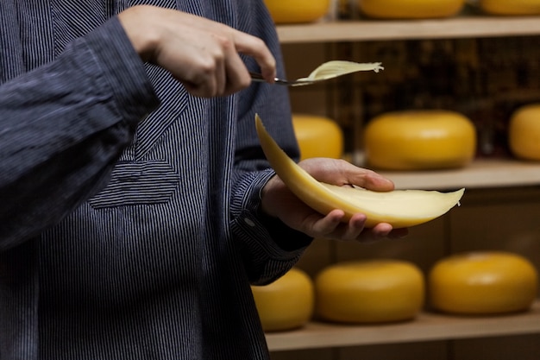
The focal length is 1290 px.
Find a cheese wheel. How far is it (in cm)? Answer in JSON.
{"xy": [369, 292], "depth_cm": 288.4}
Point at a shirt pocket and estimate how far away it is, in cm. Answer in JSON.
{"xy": [138, 185], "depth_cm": 169.7}
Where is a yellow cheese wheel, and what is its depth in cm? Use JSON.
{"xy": [419, 140], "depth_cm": 285.7}
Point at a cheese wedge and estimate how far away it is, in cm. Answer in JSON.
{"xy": [355, 196], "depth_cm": 169.7}
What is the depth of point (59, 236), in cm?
164.4
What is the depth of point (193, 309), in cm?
174.5
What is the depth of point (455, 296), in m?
2.94
